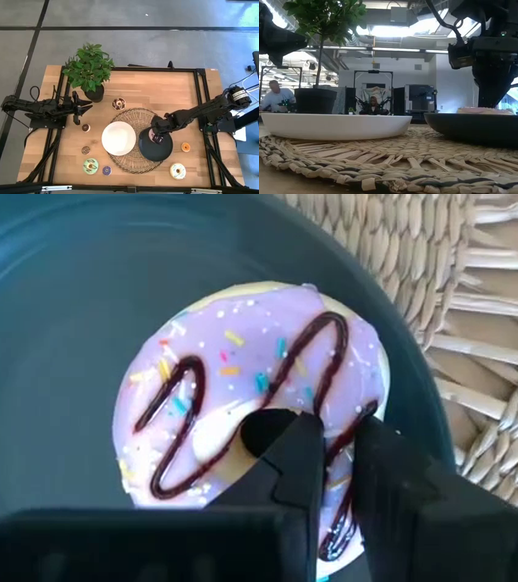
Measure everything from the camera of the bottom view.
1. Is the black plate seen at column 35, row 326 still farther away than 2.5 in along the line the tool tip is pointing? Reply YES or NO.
NO
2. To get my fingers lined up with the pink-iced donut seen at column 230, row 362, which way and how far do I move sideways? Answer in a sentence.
Lining my fingers up with the pink-iced donut seen at column 230, row 362 takes a sideways move of 1.2 in left.
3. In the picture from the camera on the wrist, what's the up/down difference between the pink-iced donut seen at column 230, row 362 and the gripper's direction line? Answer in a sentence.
The gripper's vertical error to the pink-iced donut seen at column 230, row 362, expressed in its own frame, is 0.8 in up.
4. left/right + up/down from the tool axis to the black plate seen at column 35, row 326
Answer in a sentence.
Getting the TCP in line with the black plate seen at column 35, row 326 takes 4.0 in left and 0.8 in up.
